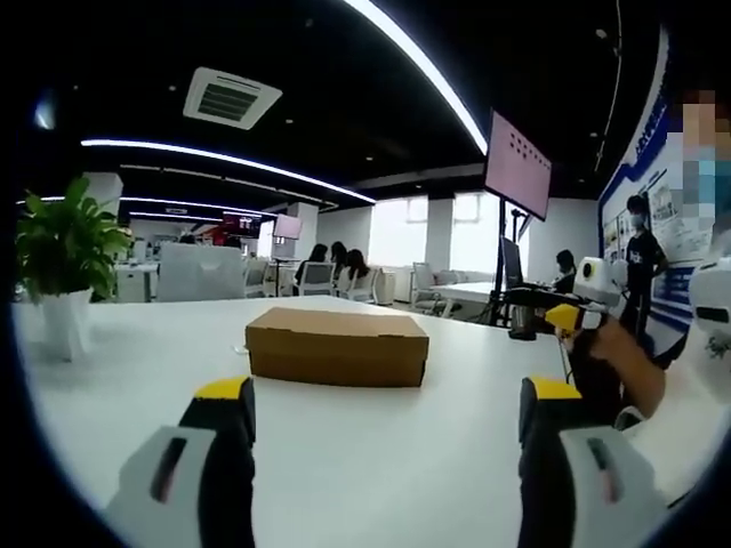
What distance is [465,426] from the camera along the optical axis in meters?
0.263

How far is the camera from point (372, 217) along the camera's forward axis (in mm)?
6106

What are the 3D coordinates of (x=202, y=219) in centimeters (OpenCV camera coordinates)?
(-437.0, -139.2, 450.6)

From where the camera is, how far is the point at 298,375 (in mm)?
352

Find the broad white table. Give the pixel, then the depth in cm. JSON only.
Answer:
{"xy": [377, 468], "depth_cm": 18.9}

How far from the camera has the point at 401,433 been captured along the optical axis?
9.99 inches

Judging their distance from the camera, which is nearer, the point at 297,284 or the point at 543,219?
the point at 543,219

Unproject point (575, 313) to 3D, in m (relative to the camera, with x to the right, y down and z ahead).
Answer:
(0.215, 0.041, 0.204)

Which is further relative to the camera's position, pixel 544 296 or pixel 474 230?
pixel 474 230

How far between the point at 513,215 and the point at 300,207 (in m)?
5.282

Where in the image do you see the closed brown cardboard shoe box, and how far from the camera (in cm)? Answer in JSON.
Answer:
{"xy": [337, 346], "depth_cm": 35.1}

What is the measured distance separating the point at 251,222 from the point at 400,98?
2589mm

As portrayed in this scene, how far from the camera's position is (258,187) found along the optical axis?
15.782ft

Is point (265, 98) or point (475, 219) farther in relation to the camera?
point (475, 219)

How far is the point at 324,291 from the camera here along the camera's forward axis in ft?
10.338

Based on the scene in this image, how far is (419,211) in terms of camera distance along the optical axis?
5.571 m

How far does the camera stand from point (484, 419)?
274 mm

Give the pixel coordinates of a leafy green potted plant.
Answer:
(63,257)

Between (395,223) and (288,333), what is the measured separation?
18.863ft

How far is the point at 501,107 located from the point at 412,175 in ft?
8.620
